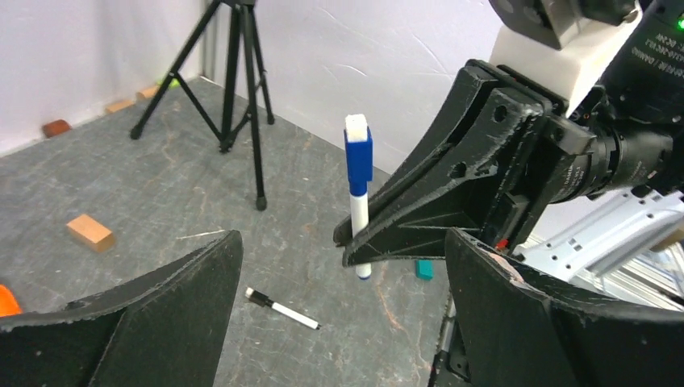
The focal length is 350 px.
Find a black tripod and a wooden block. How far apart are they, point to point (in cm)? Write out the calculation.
Black tripod: at (243, 22), depth ≈ 47.8 cm
Wooden block: at (89, 231), depth ≈ 44.8 cm
Gap across the image ≈ 34.4 cm
Depth gap = 47.8 - 44.8 = 3.0 cm
Straight-line distance = sqrt(gap across the image^2 + depth gap^2) = sqrt(34.4^2 + 3.0^2) = 34.5 cm
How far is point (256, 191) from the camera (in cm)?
62.1
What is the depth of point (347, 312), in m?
0.507
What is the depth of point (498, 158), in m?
0.170
